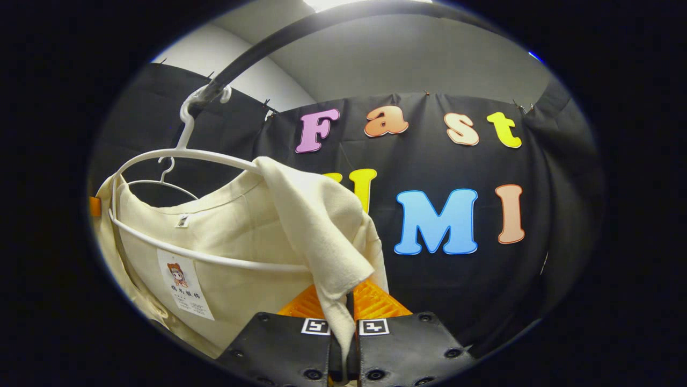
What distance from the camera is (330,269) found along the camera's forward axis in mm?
96

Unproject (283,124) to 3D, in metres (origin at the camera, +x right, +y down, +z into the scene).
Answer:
(-0.427, -0.564, 1.024)

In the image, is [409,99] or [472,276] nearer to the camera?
[472,276]

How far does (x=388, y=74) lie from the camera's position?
1533 mm

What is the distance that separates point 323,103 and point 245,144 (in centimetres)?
61.5

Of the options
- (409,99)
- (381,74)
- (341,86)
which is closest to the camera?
(409,99)

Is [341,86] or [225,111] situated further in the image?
[341,86]

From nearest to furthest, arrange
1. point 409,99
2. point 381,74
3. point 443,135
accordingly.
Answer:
1. point 443,135
2. point 409,99
3. point 381,74

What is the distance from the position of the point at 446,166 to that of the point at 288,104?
6.245 feet

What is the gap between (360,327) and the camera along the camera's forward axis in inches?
2.43

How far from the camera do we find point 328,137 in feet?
2.82

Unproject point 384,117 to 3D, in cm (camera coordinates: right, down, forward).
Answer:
(19.9, -46.3, 77.9)

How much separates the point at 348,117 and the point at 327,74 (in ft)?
5.10

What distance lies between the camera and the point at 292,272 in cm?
14.7

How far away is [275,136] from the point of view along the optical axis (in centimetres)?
101.6

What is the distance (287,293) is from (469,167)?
778 mm

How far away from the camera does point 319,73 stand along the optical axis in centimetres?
164.2

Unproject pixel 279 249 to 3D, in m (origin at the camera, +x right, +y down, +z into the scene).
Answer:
(-0.066, 0.058, 0.155)

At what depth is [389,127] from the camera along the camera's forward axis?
0.76m

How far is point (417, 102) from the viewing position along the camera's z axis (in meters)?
0.74

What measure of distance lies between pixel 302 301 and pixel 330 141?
0.86m

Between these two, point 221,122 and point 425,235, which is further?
point 221,122

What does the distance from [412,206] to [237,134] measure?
1.16 m
